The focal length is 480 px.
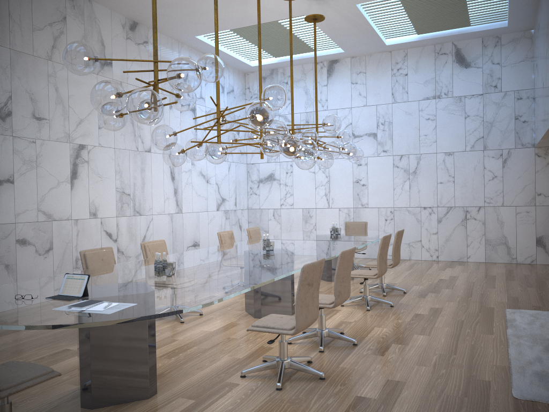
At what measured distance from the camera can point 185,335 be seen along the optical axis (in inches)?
211

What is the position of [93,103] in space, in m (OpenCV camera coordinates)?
(-1.41, -0.80, 3.70)

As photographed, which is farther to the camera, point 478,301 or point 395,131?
point 395,131

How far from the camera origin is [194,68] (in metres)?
3.71

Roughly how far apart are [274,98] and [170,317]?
10.3 feet

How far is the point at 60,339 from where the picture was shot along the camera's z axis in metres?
5.31

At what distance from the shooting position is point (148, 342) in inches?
144

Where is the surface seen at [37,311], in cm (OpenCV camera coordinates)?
(-151, 67, 303)

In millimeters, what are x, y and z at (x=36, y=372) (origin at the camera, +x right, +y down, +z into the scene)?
(-1503, 1050, 2998)

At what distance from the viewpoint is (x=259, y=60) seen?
6.20 m

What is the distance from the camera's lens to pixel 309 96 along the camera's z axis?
485 inches

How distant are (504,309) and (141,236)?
6416 mm

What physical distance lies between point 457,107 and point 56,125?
833cm

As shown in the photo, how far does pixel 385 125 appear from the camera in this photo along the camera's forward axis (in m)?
11.5

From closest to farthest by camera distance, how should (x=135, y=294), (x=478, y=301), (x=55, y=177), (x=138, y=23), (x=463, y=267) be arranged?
(x=135, y=294), (x=478, y=301), (x=55, y=177), (x=138, y=23), (x=463, y=267)

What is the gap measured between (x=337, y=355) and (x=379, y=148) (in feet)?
25.6

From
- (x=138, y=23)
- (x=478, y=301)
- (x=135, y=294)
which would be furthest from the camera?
(x=138, y=23)

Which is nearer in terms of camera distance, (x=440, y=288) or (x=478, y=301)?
(x=478, y=301)

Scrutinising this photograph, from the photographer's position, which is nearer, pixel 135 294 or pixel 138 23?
pixel 135 294

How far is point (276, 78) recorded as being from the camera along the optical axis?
12.7 meters

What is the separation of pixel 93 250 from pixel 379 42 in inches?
318

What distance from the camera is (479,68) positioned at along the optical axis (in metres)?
10.6

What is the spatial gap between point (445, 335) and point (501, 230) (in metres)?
6.21
